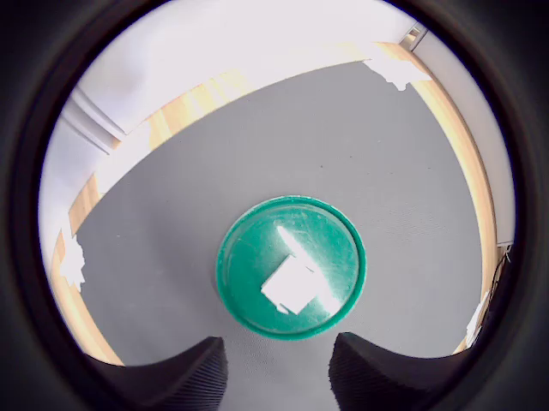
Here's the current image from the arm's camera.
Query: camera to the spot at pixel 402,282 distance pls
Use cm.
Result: 14.1 centimetres
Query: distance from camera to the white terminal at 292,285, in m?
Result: 0.128 metres
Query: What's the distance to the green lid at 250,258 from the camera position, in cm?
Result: 13.2 centimetres
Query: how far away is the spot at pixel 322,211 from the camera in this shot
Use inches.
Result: 5.4 inches
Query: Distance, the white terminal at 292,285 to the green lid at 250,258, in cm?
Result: 2.8 centimetres
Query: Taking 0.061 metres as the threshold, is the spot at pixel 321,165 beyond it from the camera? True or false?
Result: true
